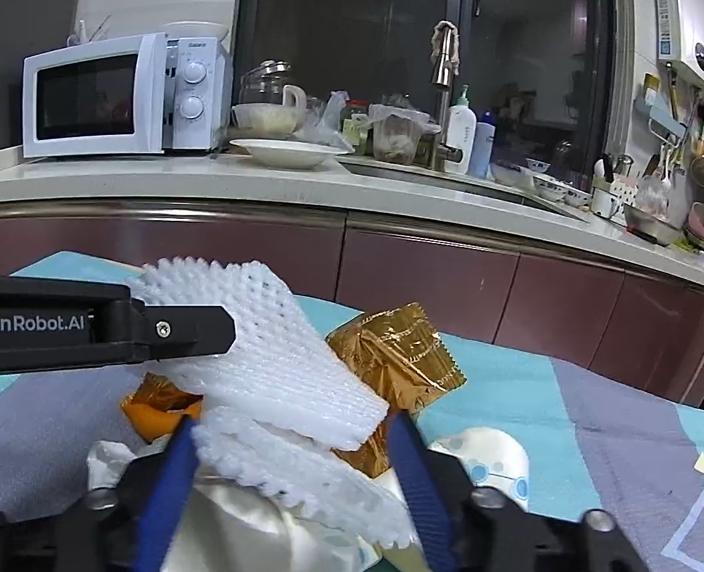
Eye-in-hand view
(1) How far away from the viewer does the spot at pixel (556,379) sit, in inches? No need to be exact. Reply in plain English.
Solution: Relative to the camera, the spot at pixel (556,379) sits at a depth of 13 inches.
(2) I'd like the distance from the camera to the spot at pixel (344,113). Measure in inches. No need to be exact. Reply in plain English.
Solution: The camera's distance to the spot at pixel (344,113) comes out to 44 inches.
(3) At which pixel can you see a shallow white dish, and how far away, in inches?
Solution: (289,153), 27 inches
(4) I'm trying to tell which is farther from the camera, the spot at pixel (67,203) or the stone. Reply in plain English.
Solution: No stone in view, so I can't say.
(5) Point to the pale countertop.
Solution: (159,176)
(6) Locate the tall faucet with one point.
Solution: (443,85)
